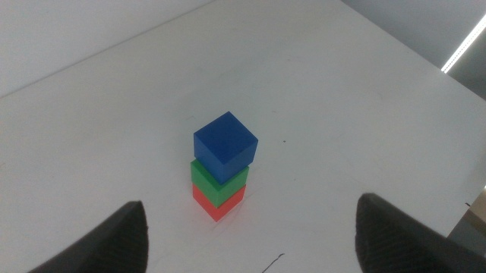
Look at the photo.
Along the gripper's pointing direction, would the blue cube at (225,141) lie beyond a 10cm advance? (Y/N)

Y

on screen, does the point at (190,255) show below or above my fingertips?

below

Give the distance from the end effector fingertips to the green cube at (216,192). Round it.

28cm

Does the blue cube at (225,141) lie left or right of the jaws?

left

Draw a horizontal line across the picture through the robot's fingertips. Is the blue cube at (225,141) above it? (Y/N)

Y

